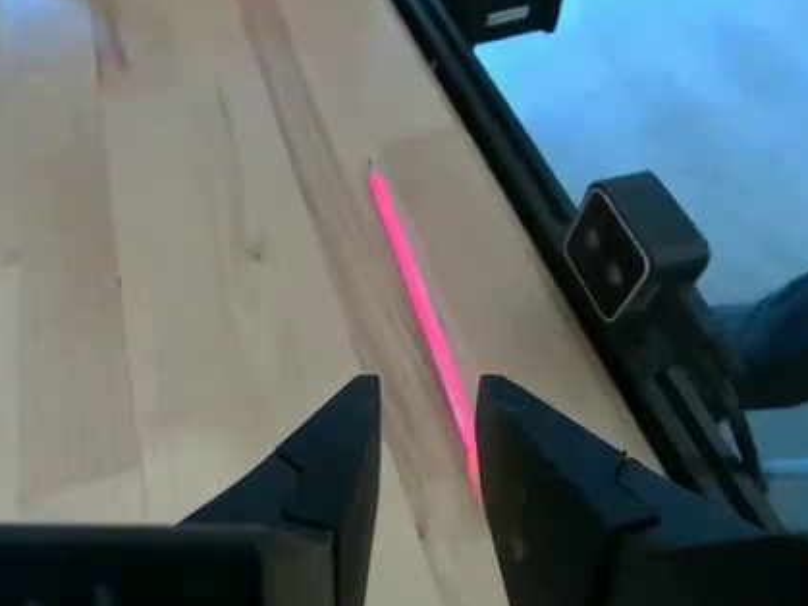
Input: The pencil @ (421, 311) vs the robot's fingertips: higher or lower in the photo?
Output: higher
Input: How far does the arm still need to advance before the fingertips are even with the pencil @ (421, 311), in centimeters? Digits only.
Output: 15.9
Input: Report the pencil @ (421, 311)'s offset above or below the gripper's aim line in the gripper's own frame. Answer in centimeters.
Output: down by 4.2
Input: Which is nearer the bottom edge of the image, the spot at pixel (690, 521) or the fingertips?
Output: the spot at pixel (690, 521)
